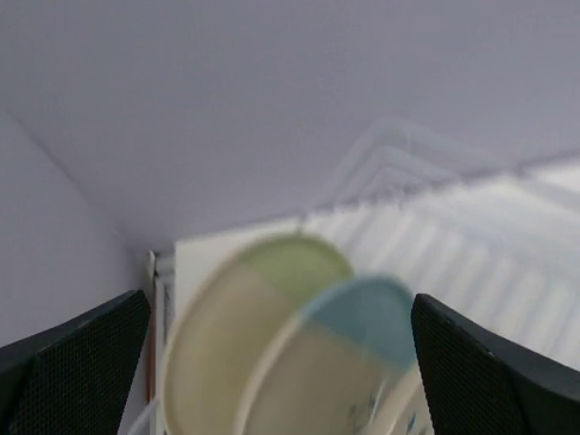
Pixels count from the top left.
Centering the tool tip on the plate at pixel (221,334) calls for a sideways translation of 2 inches left.
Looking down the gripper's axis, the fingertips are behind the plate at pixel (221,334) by 4 inches.
